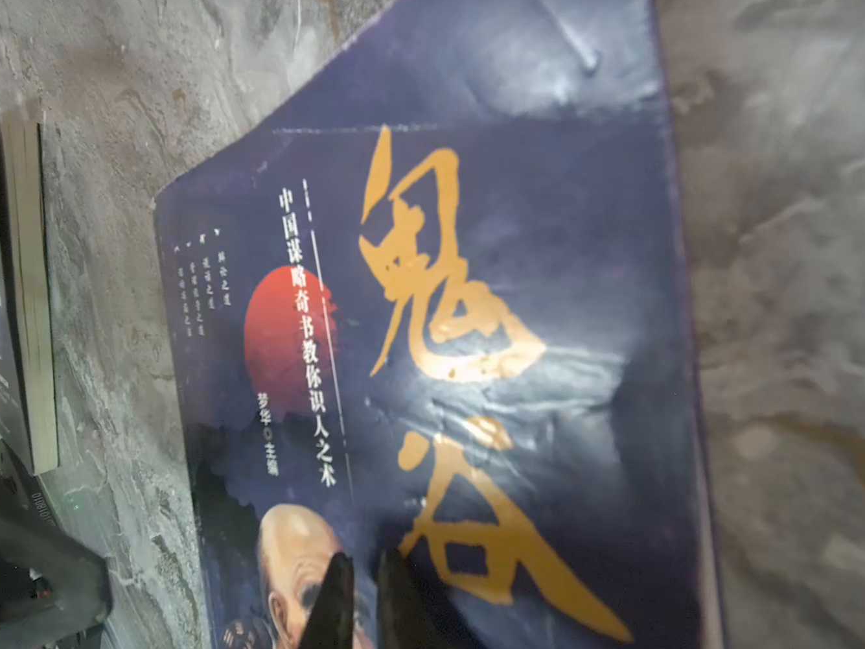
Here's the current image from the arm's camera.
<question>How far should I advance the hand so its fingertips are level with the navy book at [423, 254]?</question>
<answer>Around 2.0 centimeters forward.</answer>
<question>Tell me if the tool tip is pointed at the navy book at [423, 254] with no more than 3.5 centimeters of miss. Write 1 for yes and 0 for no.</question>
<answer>0</answer>
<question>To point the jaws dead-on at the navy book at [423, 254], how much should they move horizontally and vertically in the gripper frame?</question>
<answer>Move the gripper 0.9 centimeters right and 6.2 centimeters up.</answer>
